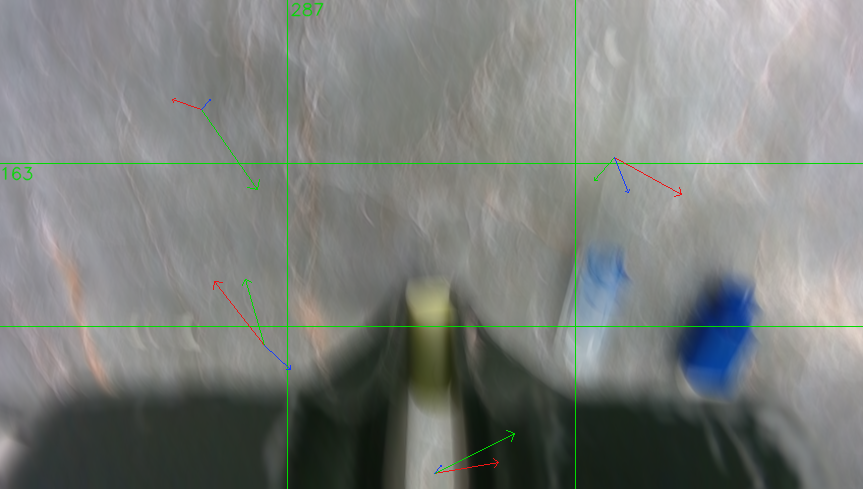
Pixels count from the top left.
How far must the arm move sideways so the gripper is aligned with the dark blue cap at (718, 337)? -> right by 4 inches
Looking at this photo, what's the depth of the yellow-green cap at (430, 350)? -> ~5 inches
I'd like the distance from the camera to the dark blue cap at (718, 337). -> ~5 inches
